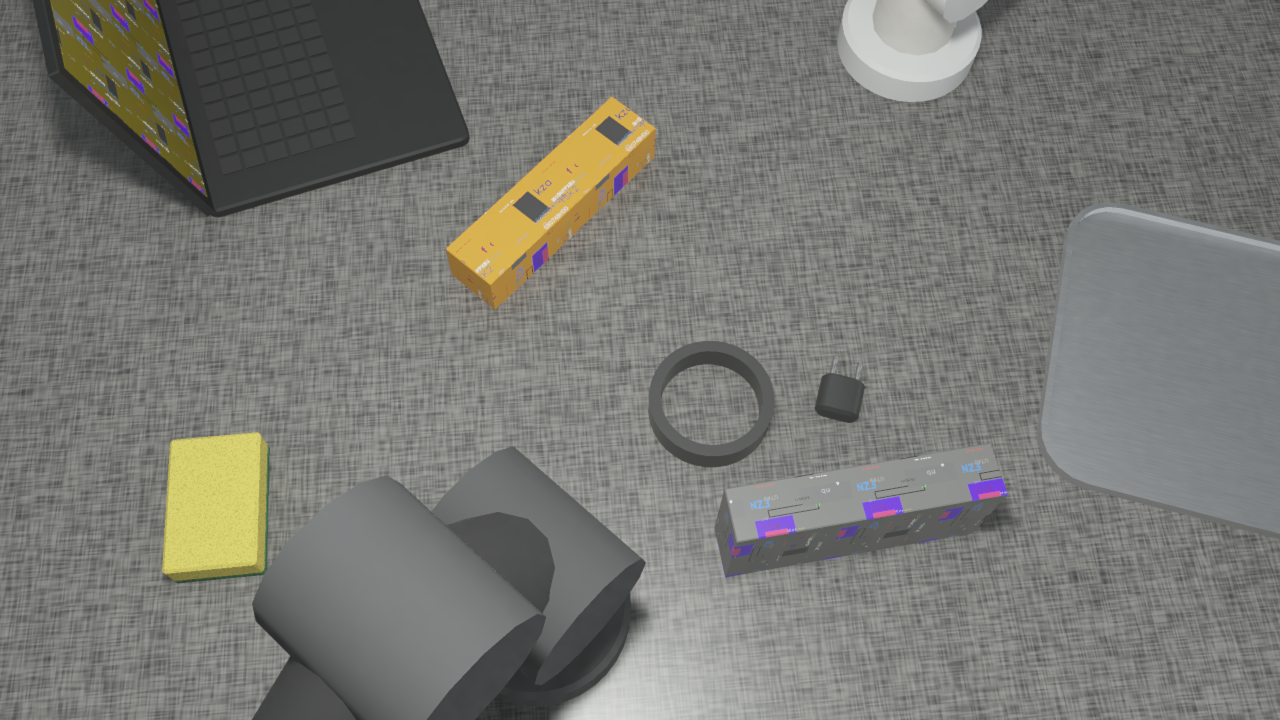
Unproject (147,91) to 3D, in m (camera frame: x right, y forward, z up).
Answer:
(-0.381, 0.926, 0.208)

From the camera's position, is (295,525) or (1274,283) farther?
(1274,283)

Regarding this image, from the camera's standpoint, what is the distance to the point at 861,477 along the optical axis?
2.613 feet

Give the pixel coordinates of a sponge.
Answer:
(217,508)

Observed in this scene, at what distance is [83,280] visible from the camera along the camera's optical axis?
94.8 centimetres

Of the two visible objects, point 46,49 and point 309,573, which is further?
point 46,49

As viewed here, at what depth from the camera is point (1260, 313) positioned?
3.128ft

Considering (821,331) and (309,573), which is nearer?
(309,573)

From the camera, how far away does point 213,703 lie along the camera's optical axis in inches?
31.99

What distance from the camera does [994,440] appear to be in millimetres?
906

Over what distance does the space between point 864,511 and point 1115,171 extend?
42.8 cm

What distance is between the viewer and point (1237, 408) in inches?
36.13

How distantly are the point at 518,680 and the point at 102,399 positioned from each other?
15.41 inches

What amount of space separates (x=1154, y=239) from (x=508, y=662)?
66.9cm

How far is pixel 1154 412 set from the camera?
91.5 centimetres

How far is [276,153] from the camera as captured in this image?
98.7cm

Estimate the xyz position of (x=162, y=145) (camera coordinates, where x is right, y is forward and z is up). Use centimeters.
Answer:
(-36.3, 90.9, 16.3)

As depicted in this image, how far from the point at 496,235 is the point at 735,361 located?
0.683 feet
